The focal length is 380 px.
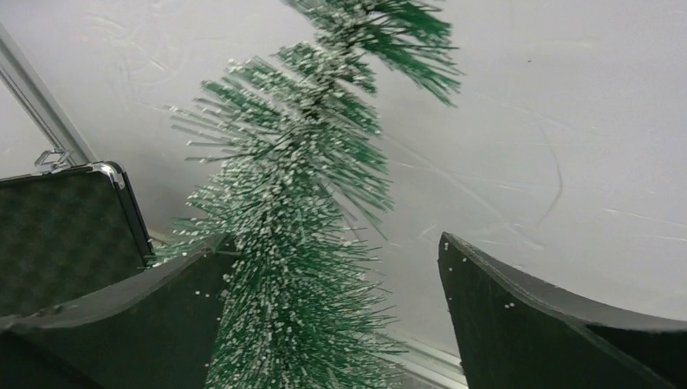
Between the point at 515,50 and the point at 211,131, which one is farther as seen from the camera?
the point at 211,131

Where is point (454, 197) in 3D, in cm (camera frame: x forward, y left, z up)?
(28.6, -8.4, -0.3)

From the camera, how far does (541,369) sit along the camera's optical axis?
7.5 centimetres

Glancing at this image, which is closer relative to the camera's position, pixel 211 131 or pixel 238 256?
pixel 238 256

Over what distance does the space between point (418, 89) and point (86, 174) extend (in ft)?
1.032

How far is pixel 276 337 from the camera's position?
0.148 m

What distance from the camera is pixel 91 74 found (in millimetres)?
409

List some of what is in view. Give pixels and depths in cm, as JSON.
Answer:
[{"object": "tree", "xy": [294, 250], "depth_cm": 14.9}]

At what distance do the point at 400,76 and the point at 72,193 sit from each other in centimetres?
32.6

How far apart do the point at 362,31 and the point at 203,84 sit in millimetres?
243

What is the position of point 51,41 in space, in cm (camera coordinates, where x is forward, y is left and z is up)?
(40.1, 31.7, 16.7)

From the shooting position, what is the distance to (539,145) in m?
0.228

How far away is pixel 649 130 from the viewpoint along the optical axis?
196 millimetres

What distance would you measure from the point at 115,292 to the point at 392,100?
0.681 ft

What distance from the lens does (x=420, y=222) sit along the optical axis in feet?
1.049

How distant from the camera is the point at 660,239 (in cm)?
23.2

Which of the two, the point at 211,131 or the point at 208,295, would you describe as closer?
the point at 208,295

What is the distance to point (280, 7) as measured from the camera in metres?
0.248
